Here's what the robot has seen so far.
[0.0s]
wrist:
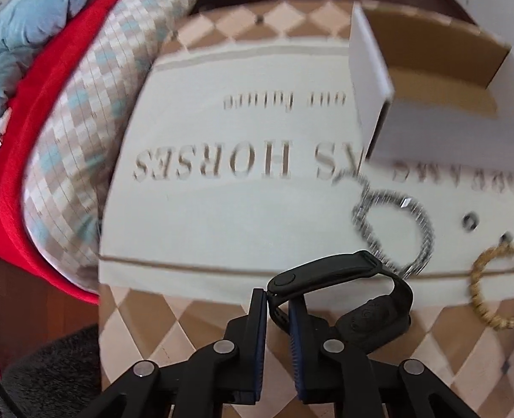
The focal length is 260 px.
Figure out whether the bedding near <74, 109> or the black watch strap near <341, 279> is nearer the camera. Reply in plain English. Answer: Between the black watch strap near <341, 279> and the bedding near <74, 109>, the one that comes first in depth is the black watch strap.
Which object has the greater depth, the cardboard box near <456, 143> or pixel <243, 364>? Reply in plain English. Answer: Between the cardboard box near <456, 143> and pixel <243, 364>, the more distant from the lens is the cardboard box near <456, 143>.
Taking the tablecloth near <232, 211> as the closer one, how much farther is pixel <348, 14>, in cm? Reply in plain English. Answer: The additional distance from the camera to pixel <348, 14>, beyond the tablecloth near <232, 211>, is 6.0 centimeters.
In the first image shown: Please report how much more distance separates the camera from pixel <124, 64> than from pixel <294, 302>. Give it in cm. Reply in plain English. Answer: Pixel <124, 64> sits deeper in the scene than pixel <294, 302>, by 20.1 centimeters.
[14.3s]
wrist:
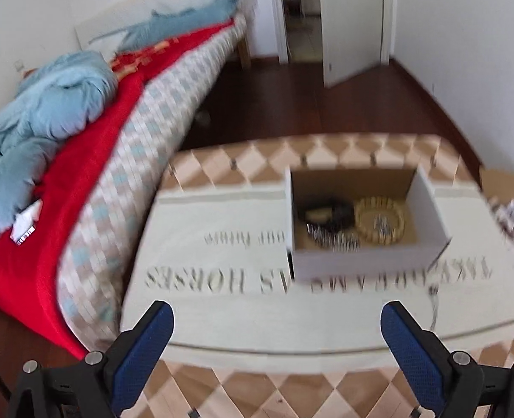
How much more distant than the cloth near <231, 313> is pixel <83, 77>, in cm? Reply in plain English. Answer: In this image, pixel <83, 77> is behind the cloth near <231, 313> by roughly 27.0 centimeters.
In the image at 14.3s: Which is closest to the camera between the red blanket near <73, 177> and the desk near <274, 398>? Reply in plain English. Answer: Comparing the red blanket near <73, 177> with the desk near <274, 398>, the nearer to the camera is the desk.
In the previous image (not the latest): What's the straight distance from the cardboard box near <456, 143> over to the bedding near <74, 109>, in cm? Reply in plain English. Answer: The vector from the cardboard box near <456, 143> to the bedding near <74, 109> has a length of 41.1 centimeters.
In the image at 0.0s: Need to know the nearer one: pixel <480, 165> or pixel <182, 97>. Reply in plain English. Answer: Weighing pixel <480, 165> against pixel <182, 97> for camera distance, the nearer is pixel <480, 165>.
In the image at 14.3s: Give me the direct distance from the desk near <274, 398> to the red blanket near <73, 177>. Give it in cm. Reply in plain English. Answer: The straight-line distance between the desk near <274, 398> and the red blanket near <73, 177> is 53.5 centimeters.
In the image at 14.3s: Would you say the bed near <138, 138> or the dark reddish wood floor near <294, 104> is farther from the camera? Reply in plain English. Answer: When the bed near <138, 138> and the dark reddish wood floor near <294, 104> are compared by camera distance, the farther is the dark reddish wood floor.
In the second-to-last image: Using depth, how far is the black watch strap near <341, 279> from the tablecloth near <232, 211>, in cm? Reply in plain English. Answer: The vector from the black watch strap near <341, 279> to the tablecloth near <232, 211> has a length of 10.0 centimeters.
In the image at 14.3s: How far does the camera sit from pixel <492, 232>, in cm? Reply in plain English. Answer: The depth of pixel <492, 232> is 28.2 centimeters.
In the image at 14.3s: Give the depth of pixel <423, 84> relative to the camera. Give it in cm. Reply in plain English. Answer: The depth of pixel <423, 84> is 132.6 centimeters.
